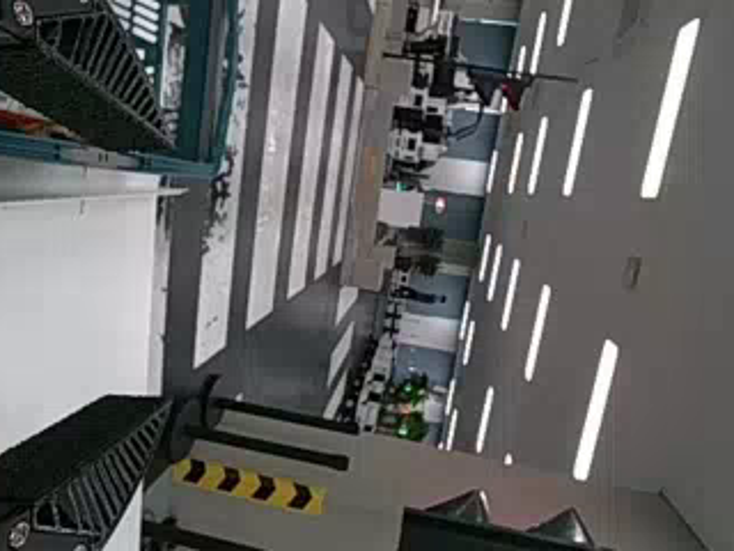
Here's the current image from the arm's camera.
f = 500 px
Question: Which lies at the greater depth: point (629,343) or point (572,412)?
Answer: Point (572,412).

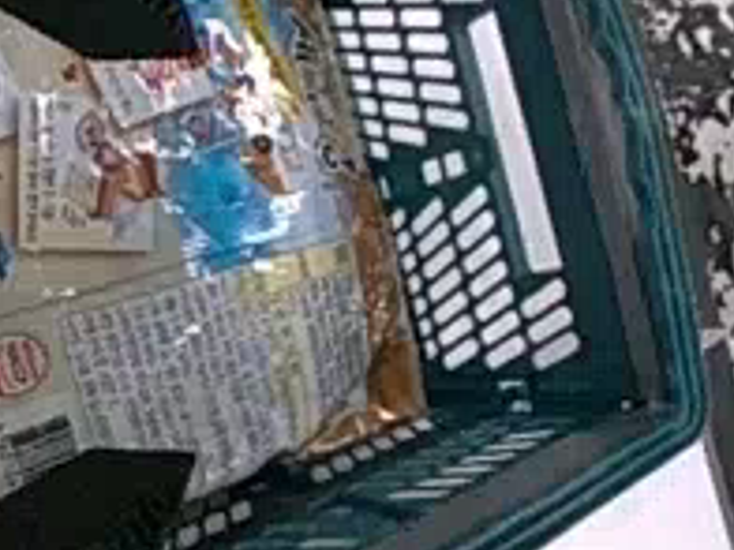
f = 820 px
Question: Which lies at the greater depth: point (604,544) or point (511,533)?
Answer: Point (604,544).

